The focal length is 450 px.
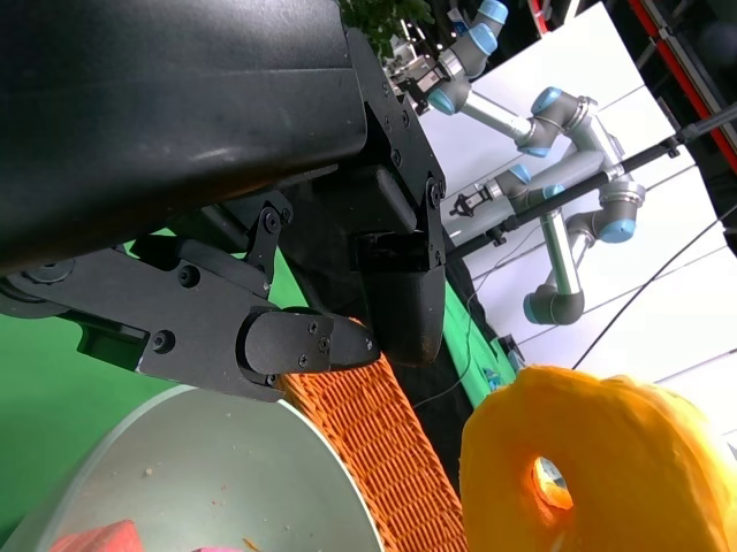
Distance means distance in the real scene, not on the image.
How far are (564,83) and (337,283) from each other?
145.5 cm

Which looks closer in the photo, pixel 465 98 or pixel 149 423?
pixel 149 423

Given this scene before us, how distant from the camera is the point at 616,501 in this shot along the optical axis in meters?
0.138

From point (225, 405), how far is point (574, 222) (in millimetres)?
1735

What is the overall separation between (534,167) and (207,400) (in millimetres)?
1880

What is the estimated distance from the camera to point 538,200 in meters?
1.458

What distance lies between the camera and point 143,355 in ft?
0.261

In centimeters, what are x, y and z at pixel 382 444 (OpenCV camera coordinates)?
(0.7, 17.0, 45.4)

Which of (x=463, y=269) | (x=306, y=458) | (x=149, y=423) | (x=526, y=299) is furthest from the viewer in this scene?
(x=526, y=299)

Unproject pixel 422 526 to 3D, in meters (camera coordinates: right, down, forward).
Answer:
(0.045, 0.244, 0.436)

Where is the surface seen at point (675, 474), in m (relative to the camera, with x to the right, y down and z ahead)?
(0.087, 0.058, 0.129)

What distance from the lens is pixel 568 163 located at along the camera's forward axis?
1.657 metres

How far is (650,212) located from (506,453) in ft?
6.716

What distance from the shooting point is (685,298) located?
186.7 centimetres

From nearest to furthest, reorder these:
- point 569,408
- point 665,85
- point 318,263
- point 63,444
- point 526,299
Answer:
point 569,408 → point 63,444 → point 318,263 → point 526,299 → point 665,85

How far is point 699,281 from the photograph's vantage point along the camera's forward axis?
184.7cm

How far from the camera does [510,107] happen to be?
6.220ft

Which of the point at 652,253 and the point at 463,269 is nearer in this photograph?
the point at 463,269

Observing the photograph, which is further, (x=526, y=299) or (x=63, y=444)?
(x=526, y=299)

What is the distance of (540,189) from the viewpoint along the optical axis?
1.461 meters

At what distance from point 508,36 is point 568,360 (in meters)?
4.042

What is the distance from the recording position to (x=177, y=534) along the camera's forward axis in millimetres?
252
